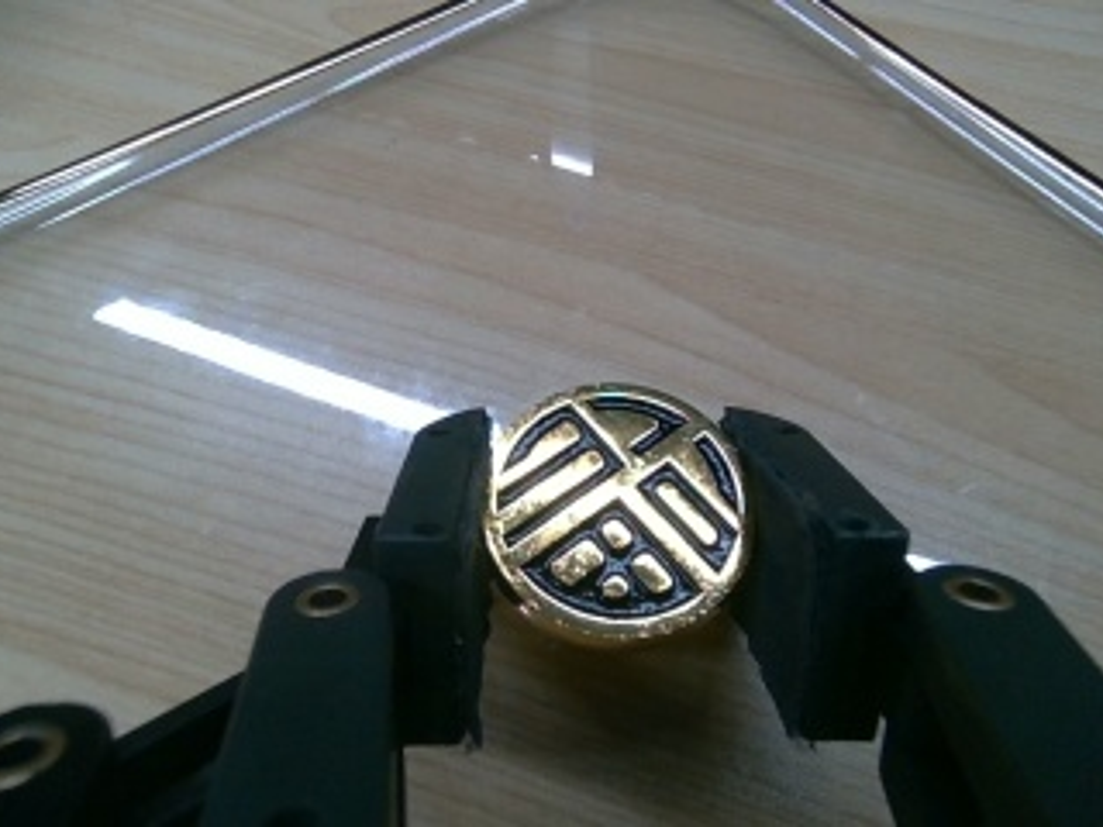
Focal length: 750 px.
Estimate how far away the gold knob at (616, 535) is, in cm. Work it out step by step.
Physical span ~ 3.0 cm
Endpoints: (616, 387), (616, 642)
Apparent span = 642 - 387 = 255 px
Distance = focal length * physical span / apparent span = 750 * 3.0 / 255 = 8.8 cm
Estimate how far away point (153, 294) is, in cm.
14.1
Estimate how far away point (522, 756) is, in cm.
10.2
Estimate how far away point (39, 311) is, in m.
0.138
